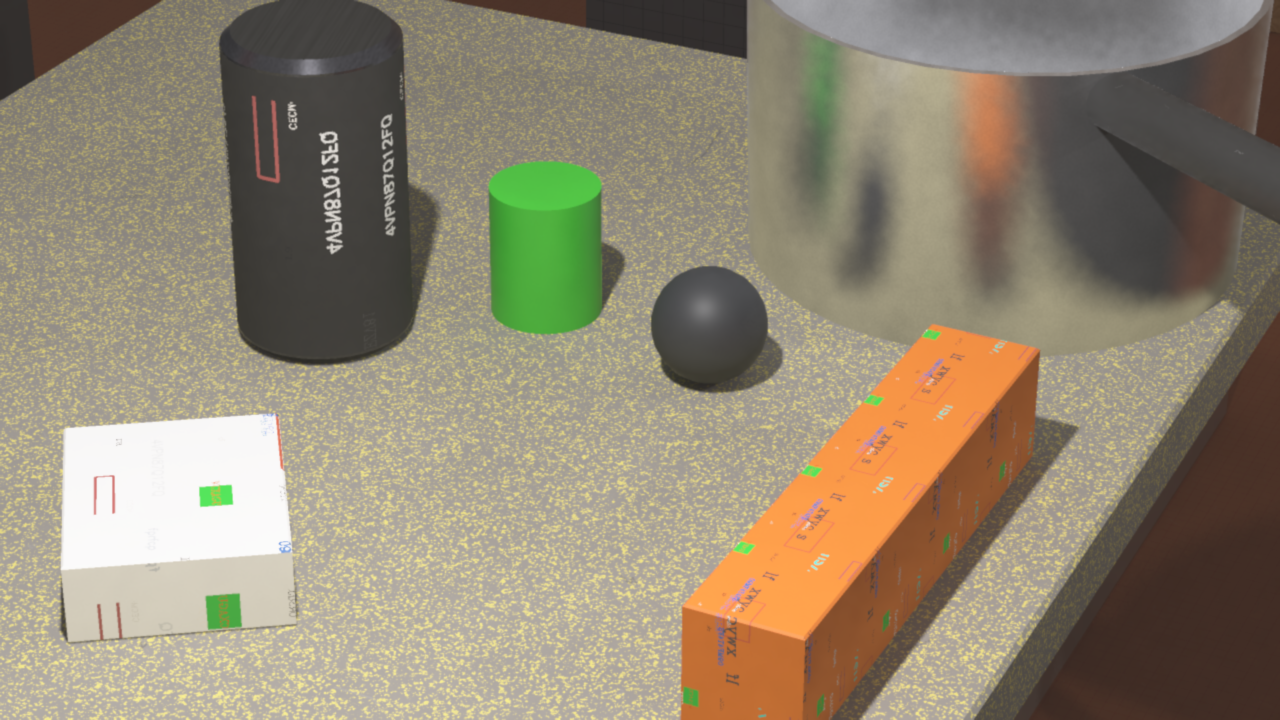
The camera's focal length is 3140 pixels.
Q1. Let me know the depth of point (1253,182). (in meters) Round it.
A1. Approx. 1.00 m.

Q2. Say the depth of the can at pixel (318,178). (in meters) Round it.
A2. Approx. 1.12 m.

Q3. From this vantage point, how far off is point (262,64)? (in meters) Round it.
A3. Approx. 1.10 m.

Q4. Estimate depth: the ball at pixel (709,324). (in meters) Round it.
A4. Approx. 1.12 m.

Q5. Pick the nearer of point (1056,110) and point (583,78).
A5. Point (1056,110).

